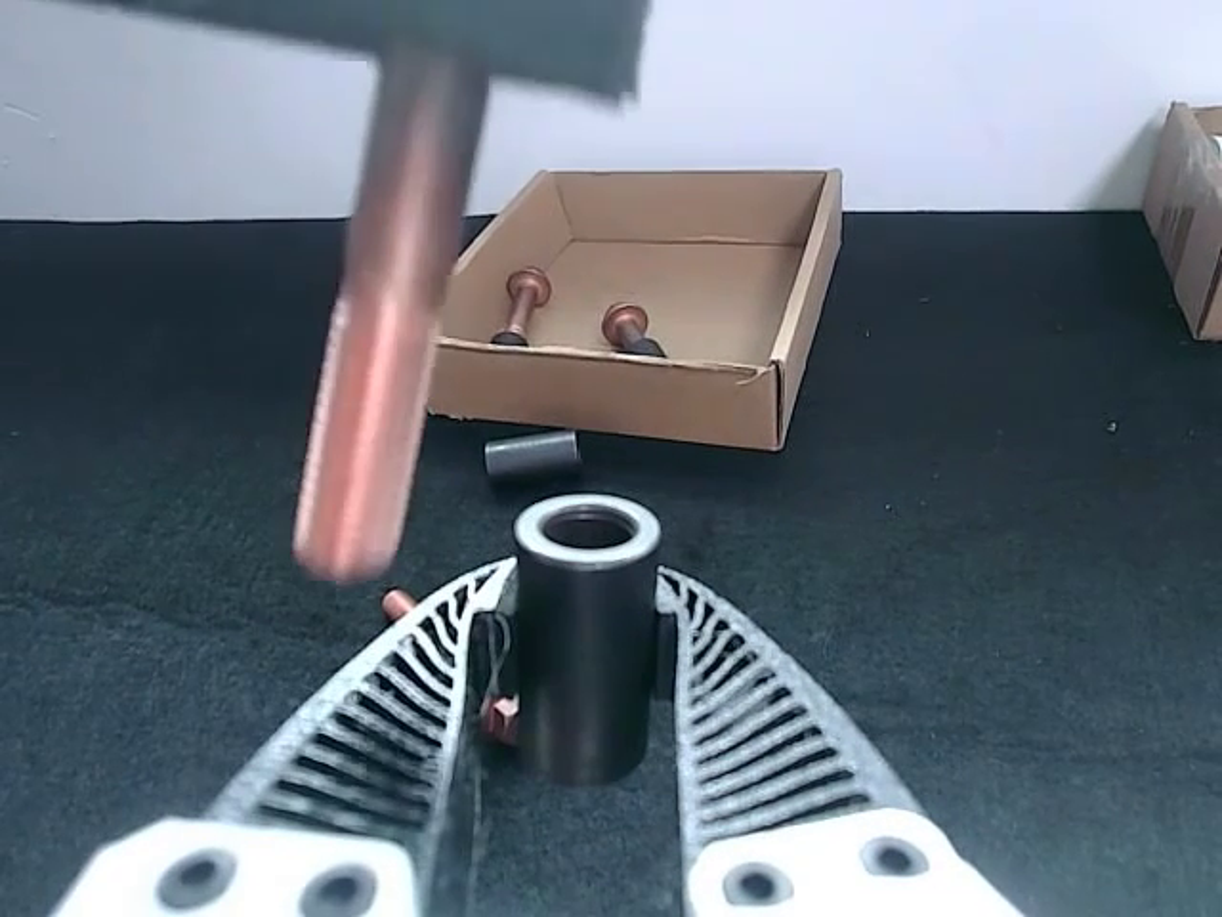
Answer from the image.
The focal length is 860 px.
1. Relative to the dark sleeve at (585,640), which way is the box at (772,390) in the photo: right or left?
right
2. Is the dark sleeve at (585,640) too wide to fit between gripper fingers opened all the way to 4 centimetres? Reply YES or NO.
NO
3. Taking the dark sleeve at (585,640) as the reference, is the loose sleeve at (529,453) closer or farther from the camera's point of view?
farther
4. In the wrist camera image, does the box at (772,390) need to be moved right or left to be at the loose sleeve at (529,453)?
left
5. The dark sleeve at (585,640) is fixed. To meet it, should the box at (772,390) go farther from the camera or closer to the camera? Reply with one of those two words.
closer
6. in the picture, is the dark sleeve at (585,640) down or up relative to the loose sleeve at (529,453)?
down
7. To get the dark sleeve at (585,640) onto the box at (772,390), is the required image direction down or up?
up
